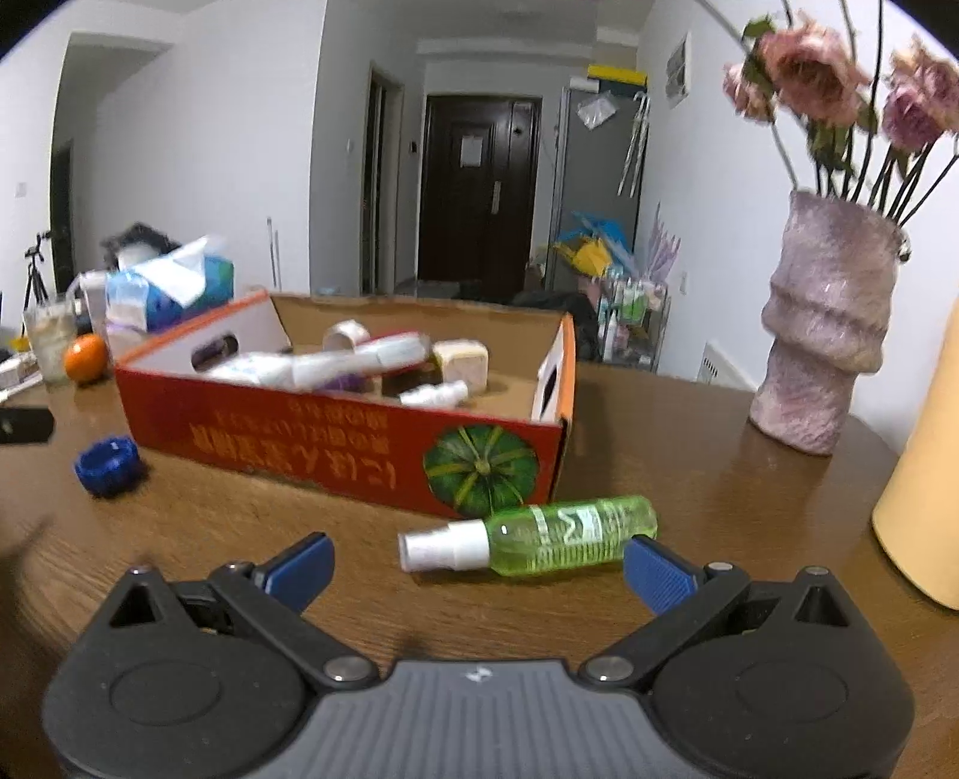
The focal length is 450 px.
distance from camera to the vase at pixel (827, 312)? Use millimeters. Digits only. 286
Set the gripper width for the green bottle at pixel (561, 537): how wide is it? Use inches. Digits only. 1.3
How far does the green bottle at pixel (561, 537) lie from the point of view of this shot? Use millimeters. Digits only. 205
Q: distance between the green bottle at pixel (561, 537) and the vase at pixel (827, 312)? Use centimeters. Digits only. 31.0
